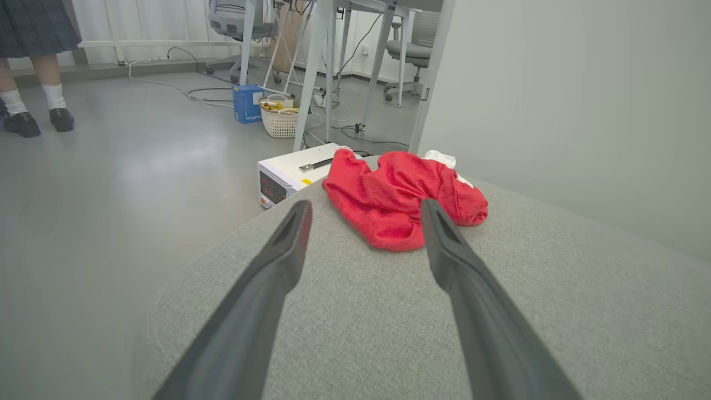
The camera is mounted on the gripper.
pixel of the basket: 279,119
